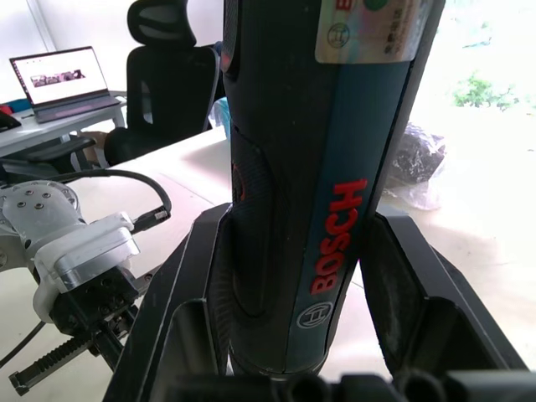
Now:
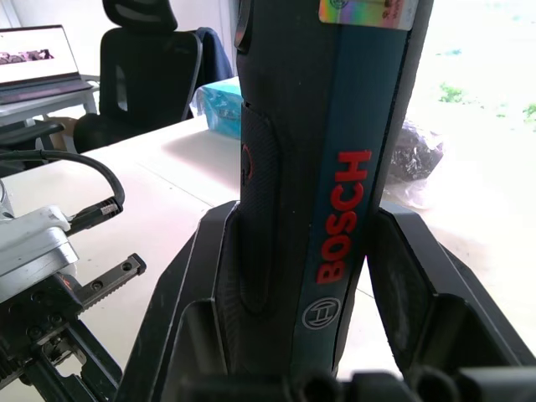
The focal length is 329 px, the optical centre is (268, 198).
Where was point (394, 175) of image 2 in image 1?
[399, 178]
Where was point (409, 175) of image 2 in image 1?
[412, 178]
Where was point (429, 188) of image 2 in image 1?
[431, 190]
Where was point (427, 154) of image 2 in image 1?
[429, 157]
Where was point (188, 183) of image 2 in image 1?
[208, 191]
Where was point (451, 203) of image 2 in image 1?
[457, 203]
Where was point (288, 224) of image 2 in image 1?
moved
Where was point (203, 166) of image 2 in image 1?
[221, 175]
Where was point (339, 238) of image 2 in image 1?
on the gripper
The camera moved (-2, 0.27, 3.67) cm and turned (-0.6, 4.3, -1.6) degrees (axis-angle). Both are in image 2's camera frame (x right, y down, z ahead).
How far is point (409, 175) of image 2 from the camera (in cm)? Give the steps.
Match in image 1: (412, 178)
Lens distortion: small
Corrected for the turn = (412, 178) rotated by (0.6, -4.3, 1.6) degrees = (384, 179)
Shift in x = 384 - 409 = -25 px
Pixels from centre = 384 - 268 = 116 px
Depth = (focal length * move right - pixels from centre * move ahead) / shift = (329 * (-2) - 116 * 3.67) / (-25) = (-658 - 425.72) / (-25) = -1083.72 / (-25) = 43.3 cm
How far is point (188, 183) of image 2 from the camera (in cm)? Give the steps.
Match in image 1: (208, 191)
Lens distortion: small
Corrected for the turn = (208, 191) rotated by (0.6, -4.3, 1.6) degrees = (182, 185)
Shift in x = 182 - 188 = -6 px, too small to triangulate
Depth ~ 53.0 cm
